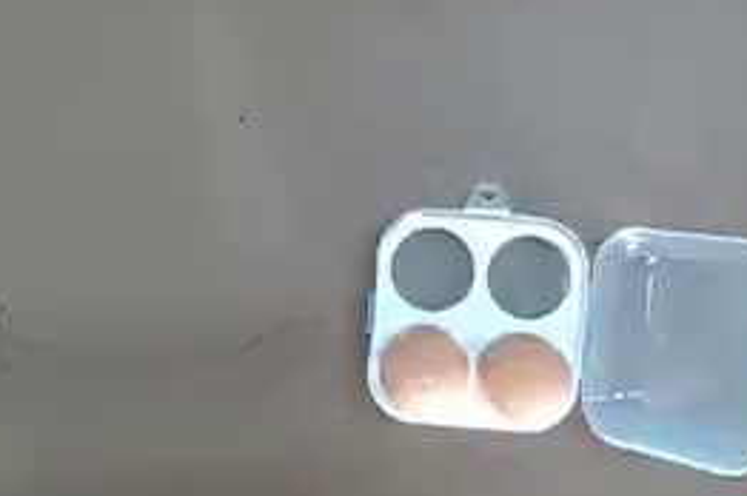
[request] How much is the width of the tan egg at 526,374?
(A) 85mm
(B) 19mm
(C) 40mm
[reply] C
[request] What's the distance to the tan egg at 526,374 from the camera position?
(A) 518mm
(B) 352mm
(C) 239mm
(D) 162mm
[reply] A
